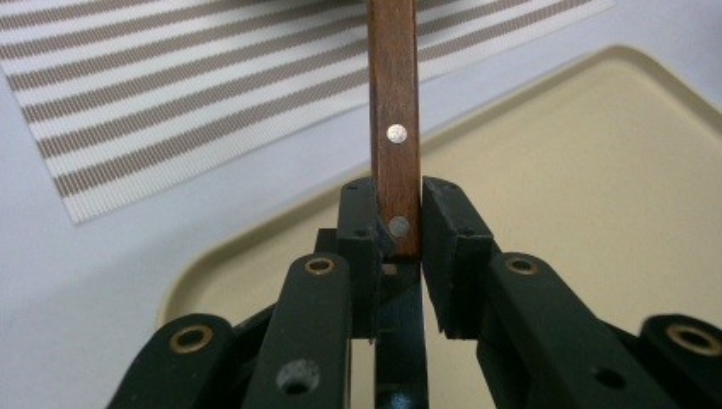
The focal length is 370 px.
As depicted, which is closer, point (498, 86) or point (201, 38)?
point (201, 38)

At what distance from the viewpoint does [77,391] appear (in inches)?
5.12

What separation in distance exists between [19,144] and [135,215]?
2.56 inches

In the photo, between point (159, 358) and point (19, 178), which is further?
point (19, 178)

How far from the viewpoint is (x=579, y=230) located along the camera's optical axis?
0.20m

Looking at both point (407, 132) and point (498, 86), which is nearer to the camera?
point (407, 132)

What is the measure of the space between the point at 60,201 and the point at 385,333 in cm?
15.7

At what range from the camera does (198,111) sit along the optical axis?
0.20 m

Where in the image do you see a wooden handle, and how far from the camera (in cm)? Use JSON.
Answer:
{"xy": [394, 128], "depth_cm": 10.2}

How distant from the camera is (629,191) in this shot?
0.749ft

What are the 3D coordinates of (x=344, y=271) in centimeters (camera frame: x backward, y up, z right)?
(-7.0, -1.3, -0.3)

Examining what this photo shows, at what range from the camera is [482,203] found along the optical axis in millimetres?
199

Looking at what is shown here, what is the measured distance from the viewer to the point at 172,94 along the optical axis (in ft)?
0.64

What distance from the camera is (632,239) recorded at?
0.21 m

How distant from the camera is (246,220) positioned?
17.2 centimetres

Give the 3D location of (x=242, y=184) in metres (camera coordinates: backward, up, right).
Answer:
(-0.180, 0.010, -0.058)

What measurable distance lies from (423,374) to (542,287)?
0.120 ft

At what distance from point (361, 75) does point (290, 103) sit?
5.1 centimetres
